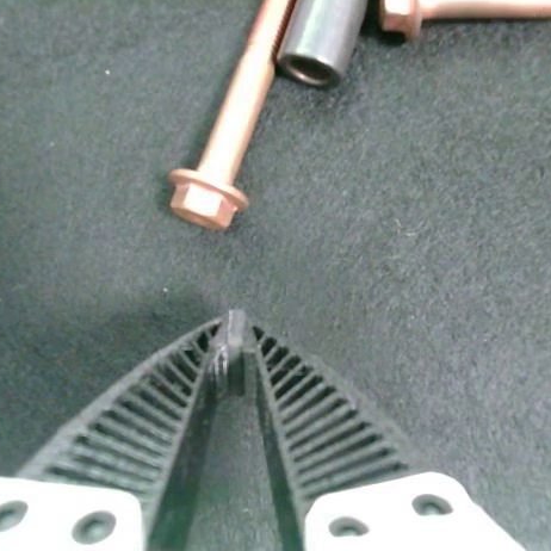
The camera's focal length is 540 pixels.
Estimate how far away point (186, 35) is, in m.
0.151
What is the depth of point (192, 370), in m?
0.110
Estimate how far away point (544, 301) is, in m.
0.131
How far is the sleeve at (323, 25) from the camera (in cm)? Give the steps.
Physical size ≈ 1.8 cm
Edge pixels: (291, 14), (357, 38)
Apparent size = √((357 − 291)² + (38 − 14)²) = 70 px
Depth = focal length × physical size ÷ apparent size = 540 × 1.8 ÷ 70 = 13.9 cm
